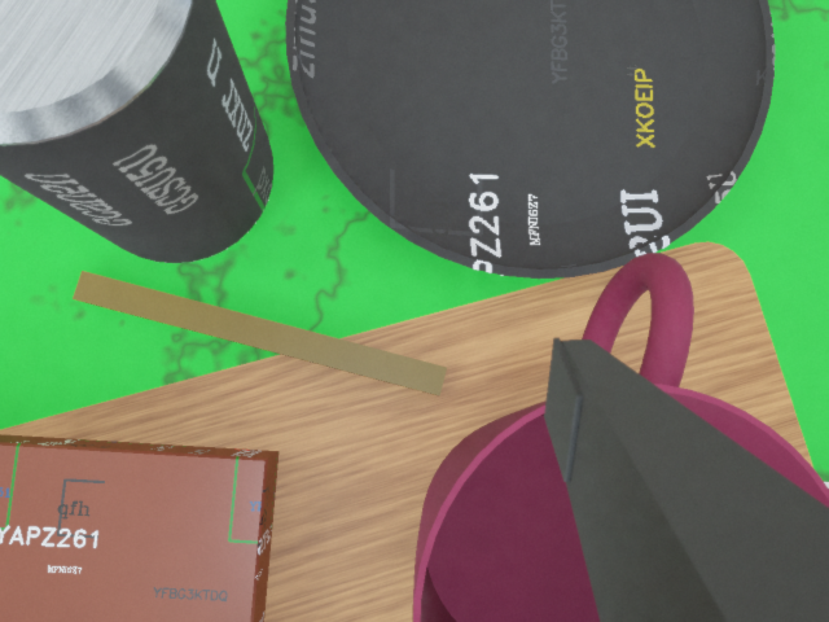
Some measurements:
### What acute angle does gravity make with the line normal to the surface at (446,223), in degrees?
22

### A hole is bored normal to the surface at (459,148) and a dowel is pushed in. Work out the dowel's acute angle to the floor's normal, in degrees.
0

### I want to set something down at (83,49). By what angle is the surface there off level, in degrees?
0

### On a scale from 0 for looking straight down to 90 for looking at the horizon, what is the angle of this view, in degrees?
8

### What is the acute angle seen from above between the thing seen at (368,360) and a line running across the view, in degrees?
15

